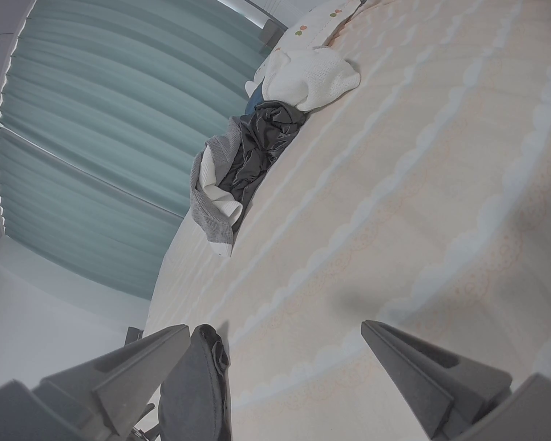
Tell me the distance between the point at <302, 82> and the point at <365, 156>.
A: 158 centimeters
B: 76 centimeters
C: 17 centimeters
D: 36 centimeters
C
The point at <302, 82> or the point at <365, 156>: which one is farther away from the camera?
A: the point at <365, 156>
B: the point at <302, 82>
B
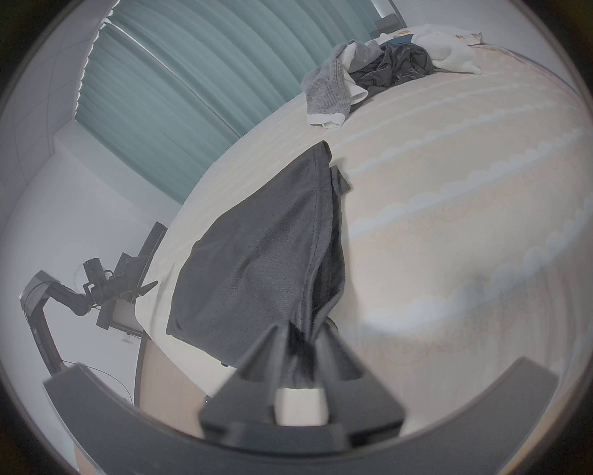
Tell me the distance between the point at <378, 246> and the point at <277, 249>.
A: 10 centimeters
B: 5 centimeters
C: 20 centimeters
A
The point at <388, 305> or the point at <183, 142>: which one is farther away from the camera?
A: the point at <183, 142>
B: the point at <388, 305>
A
